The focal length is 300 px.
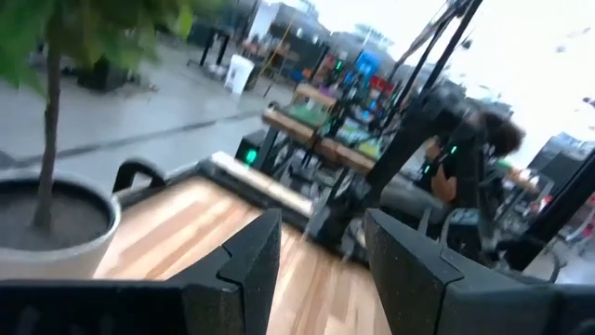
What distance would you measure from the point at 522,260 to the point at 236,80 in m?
5.713

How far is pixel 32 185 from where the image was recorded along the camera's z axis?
1.064ft

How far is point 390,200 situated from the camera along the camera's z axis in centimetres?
215.0

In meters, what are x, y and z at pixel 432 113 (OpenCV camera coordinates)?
(0.248, -0.104, 0.556)

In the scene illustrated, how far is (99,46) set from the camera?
19.9 centimetres

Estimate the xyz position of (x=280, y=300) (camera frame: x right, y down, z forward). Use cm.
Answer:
(-3.3, 22.5, 52.0)

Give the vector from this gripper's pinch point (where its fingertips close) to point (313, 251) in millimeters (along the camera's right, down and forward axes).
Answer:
(24, 170, 587)

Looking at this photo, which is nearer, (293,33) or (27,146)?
(27,146)

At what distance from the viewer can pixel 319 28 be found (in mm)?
5260

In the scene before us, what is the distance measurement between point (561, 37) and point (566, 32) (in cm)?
7.8

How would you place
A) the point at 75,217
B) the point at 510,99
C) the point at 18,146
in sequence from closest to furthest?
the point at 75,217 → the point at 18,146 → the point at 510,99

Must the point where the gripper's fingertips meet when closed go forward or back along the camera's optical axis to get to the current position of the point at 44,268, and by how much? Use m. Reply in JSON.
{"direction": "forward", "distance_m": 0.145}

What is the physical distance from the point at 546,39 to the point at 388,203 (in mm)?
4012

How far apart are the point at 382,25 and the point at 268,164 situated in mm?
3910

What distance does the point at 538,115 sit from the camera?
4.395m

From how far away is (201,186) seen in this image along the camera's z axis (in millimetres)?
732

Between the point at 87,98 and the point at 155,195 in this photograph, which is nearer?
the point at 155,195

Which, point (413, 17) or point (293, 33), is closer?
point (413, 17)

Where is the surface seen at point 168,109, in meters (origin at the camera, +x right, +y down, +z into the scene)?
(-1.655, -0.768, 3.804)

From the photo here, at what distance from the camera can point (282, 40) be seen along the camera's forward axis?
215.78 inches

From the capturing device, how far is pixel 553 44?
13.561ft

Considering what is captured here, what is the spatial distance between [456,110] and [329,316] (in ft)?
1.419

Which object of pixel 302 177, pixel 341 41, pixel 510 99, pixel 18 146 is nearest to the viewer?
pixel 18 146

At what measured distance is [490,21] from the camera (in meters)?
4.360

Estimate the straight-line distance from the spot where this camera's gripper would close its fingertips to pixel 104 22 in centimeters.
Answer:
20.0

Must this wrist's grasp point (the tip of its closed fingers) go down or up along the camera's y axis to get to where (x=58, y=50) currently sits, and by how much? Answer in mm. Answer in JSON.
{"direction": "up", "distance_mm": 102}

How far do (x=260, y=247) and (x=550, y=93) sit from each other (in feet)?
18.609
